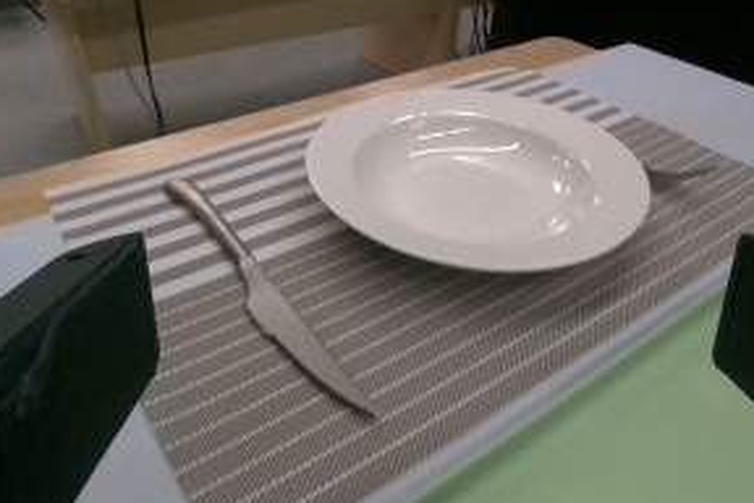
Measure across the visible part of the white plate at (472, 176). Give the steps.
Physical size ≈ 20.4 cm
Edges: (306, 161), (647, 199)
Apparent size = √((647 - 306)² + (199 - 161)²) = 343 px
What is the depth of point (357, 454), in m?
0.239
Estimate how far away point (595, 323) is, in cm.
30.2
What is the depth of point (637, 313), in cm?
30.9
